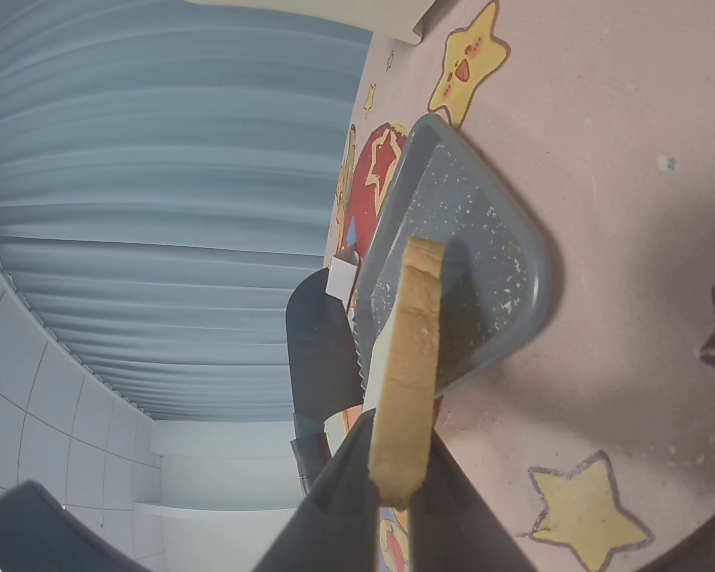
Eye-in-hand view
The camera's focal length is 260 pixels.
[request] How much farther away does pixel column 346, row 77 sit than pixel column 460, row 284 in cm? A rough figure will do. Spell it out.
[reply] fifty-eight centimetres
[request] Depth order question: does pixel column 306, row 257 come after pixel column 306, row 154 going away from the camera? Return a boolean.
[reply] true
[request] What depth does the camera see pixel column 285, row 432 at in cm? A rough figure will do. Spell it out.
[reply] three hundred thirty-one centimetres
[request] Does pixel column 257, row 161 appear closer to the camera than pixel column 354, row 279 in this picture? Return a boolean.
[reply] false
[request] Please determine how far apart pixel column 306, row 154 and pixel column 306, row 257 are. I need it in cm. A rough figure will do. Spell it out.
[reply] forty-six centimetres
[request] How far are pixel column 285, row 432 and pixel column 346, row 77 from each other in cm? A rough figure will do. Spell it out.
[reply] three hundred eighty-four centimetres
